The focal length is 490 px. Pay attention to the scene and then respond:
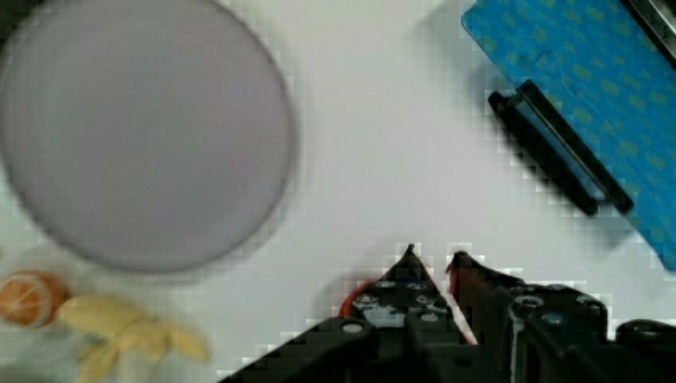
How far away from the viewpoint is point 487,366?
82 mm

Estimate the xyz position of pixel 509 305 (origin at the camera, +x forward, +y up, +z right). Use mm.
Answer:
(129, -31, 43)

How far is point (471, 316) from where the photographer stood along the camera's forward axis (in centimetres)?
16.1

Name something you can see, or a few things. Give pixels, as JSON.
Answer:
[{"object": "door", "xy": [606, 96]}]

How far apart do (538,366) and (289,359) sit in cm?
6.2

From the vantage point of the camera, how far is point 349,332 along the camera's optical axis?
0.105 m

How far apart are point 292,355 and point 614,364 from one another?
57mm

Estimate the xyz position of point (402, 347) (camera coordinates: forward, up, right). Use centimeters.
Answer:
(10.0, -3.3, 1.2)

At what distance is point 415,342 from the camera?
0.307 feet

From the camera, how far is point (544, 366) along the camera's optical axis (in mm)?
114

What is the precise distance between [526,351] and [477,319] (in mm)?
33

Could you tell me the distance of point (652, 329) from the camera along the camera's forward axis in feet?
0.361

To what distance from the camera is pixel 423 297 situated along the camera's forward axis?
0.129 m

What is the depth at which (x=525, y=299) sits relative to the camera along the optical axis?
0.129 m

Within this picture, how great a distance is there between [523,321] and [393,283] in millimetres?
35
